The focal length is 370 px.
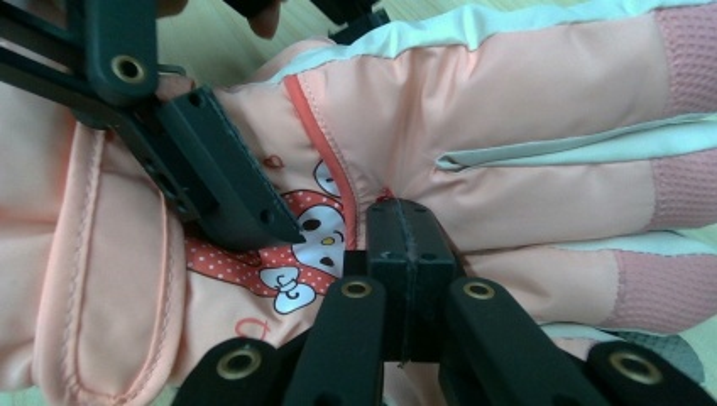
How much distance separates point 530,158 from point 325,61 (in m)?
0.075

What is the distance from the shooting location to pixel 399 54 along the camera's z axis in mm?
97

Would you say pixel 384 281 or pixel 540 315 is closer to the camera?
pixel 384 281

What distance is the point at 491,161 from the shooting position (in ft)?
0.350

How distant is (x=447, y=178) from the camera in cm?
10.9

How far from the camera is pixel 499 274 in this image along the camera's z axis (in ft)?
0.393

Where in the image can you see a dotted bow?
[293,252]

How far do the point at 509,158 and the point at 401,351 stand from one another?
2.88 inches

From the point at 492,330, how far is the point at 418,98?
8.2 cm

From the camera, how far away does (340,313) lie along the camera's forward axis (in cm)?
6.3

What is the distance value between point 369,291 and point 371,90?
0.222 ft

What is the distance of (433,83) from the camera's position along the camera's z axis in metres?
0.113

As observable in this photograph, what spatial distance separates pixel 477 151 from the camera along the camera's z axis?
0.111 metres

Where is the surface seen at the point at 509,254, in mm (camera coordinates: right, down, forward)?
(50, 17, 121)

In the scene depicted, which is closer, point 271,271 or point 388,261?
point 388,261

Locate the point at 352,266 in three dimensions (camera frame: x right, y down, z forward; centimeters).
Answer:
(-0.1, 1.5, 8.7)

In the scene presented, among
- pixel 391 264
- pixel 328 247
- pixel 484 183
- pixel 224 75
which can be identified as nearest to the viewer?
pixel 391 264

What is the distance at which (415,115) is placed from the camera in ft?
0.402
